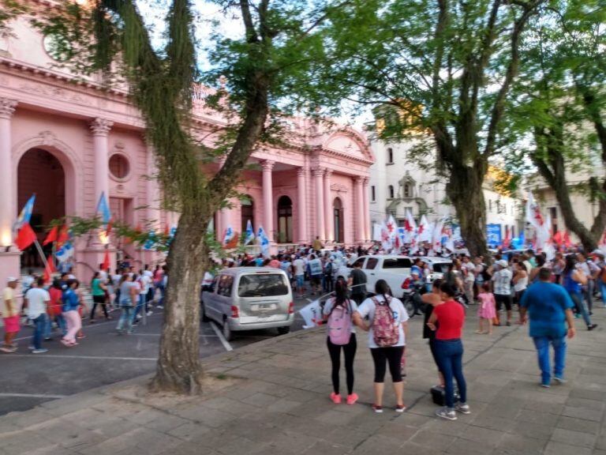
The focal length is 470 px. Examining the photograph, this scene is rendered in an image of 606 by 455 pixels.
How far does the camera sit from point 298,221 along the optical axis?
3303cm

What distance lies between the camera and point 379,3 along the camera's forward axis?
386 inches

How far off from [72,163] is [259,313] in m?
13.8

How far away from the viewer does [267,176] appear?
98.7ft

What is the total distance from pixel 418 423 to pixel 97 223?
480cm

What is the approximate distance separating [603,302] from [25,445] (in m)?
14.8

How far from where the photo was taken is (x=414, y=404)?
19.1ft

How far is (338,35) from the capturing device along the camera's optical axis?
9.36 meters

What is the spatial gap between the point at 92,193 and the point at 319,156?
16860mm

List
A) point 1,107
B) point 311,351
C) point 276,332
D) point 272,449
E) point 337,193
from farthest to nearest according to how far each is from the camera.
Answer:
point 337,193
point 1,107
point 276,332
point 311,351
point 272,449

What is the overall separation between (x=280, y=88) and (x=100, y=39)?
10.1ft

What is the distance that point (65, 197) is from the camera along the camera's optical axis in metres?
20.3

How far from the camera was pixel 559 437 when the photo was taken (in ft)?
15.7

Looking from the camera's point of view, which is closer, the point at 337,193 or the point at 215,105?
the point at 215,105

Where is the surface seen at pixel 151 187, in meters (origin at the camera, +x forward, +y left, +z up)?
(23.31, 7.52, 1.97)

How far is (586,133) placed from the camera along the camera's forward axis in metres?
17.0

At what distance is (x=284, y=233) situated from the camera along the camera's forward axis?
35.8 meters

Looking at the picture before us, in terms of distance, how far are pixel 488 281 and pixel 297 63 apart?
760 cm

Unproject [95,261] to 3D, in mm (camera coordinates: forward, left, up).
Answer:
(19422, 8574, -1383)

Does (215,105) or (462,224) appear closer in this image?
(215,105)

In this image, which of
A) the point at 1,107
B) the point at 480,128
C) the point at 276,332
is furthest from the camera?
the point at 1,107

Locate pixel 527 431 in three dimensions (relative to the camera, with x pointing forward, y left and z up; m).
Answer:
(4.94, -2.36, -2.14)

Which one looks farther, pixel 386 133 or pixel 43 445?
pixel 386 133
